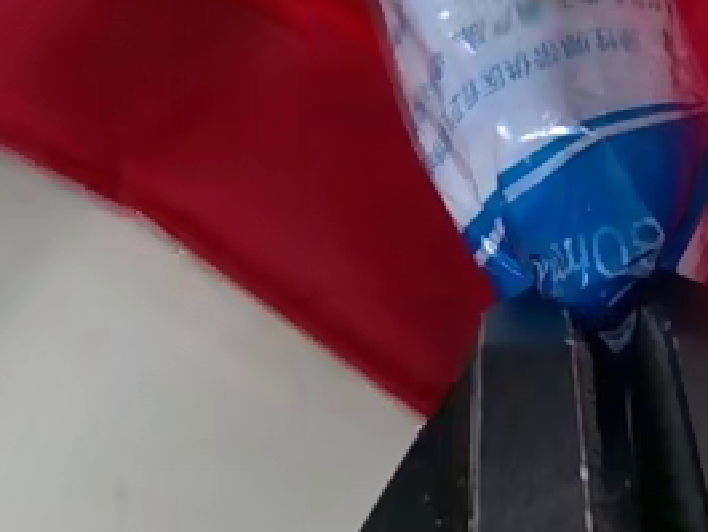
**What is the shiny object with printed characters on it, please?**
A plastic-wrapped package

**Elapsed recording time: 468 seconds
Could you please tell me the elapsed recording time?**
468 seconds

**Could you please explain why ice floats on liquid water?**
Ice floats because it is less dense than liquid water.

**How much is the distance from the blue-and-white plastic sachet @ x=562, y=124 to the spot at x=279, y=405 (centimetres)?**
7.2 cm

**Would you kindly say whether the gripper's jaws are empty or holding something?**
Holding something

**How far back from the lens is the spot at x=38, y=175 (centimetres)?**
17.5 cm

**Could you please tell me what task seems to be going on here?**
Picking up or moving a packaged item

